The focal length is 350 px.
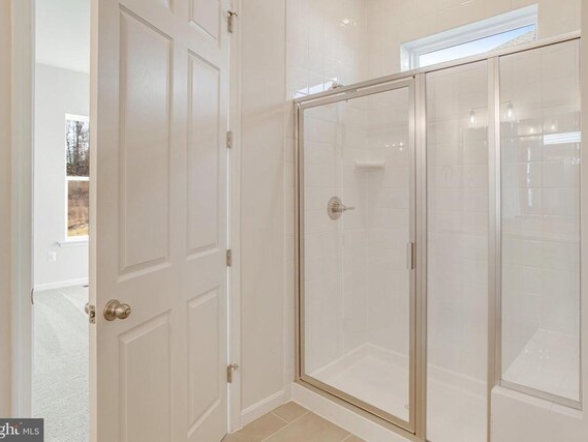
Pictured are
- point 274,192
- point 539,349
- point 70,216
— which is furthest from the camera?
point 70,216

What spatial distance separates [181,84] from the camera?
1.52 m

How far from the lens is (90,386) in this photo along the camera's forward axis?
45.4 inches

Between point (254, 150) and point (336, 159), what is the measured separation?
27.6 inches

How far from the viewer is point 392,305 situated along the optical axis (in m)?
2.45

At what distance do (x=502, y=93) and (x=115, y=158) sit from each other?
1.74 meters

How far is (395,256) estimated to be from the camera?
8.07 ft

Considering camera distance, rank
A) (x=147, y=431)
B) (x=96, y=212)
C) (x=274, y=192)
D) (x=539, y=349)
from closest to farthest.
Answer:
(x=96, y=212)
(x=147, y=431)
(x=539, y=349)
(x=274, y=192)

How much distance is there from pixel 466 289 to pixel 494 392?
1.04 m

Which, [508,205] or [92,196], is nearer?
[92,196]

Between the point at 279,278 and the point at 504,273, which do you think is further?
the point at 279,278

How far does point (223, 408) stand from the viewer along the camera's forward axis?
6.23 ft

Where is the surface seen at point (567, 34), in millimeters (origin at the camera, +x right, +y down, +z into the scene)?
(1089, -739, 1369)

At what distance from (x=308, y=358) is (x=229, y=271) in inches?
34.1

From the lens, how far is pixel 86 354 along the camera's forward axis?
2967mm

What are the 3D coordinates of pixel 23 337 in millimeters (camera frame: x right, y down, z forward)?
(-911, 393, 1207)

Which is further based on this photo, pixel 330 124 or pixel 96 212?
pixel 330 124

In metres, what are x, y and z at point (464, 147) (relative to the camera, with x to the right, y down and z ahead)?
(1.09, -0.47, 2.22)

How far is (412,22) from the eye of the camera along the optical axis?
8.66ft

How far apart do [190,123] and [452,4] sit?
2.09m

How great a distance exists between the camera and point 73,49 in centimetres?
432

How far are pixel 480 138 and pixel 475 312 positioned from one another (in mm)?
1115

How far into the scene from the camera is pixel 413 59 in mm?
2798
